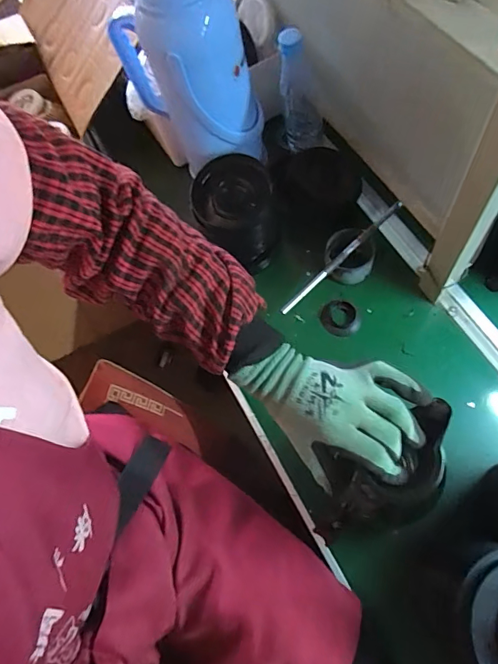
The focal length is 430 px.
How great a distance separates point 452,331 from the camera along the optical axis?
0.598m

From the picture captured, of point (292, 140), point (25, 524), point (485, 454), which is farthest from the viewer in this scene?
point (292, 140)

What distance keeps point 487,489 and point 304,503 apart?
0.225 metres

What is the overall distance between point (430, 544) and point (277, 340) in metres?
0.296

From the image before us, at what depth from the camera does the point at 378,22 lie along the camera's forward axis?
478 mm

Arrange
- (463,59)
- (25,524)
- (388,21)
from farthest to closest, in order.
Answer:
(388,21) → (463,59) → (25,524)

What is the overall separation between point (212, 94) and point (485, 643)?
652 millimetres

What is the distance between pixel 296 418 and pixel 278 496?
19.43 inches

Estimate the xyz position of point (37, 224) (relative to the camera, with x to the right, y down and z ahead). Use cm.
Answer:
(-14.3, -7.5, 31.3)

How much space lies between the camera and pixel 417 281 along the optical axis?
2.151 feet

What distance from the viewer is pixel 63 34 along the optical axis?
776 mm

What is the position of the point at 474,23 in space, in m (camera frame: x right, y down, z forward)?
(0.213, -0.290, 0.367)

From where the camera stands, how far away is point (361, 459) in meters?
0.365

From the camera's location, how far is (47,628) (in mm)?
292

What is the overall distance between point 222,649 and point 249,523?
0.117 metres

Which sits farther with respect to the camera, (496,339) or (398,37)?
(496,339)

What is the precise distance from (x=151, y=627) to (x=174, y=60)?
62.0cm

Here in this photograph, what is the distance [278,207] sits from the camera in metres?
0.674

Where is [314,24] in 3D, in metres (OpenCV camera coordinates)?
(0.100, -0.453, 0.604)

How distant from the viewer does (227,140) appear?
0.636 m

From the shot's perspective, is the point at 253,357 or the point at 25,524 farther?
the point at 253,357

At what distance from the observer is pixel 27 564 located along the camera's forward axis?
0.260 m

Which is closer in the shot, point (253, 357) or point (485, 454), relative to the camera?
point (253, 357)
